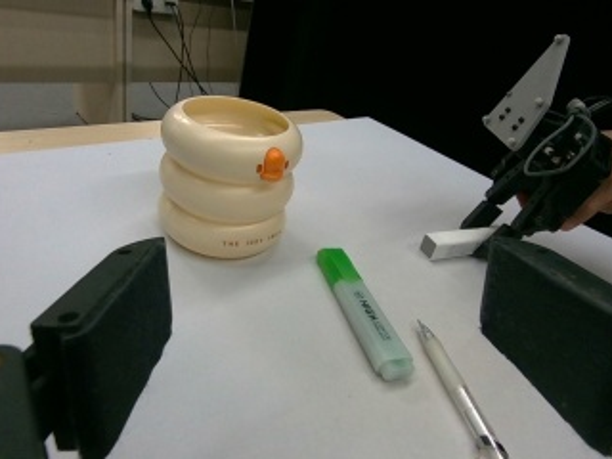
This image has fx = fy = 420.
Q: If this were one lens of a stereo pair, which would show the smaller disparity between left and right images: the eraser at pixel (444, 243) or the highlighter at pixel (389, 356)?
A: the eraser
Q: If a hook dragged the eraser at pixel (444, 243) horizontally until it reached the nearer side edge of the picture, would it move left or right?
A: right
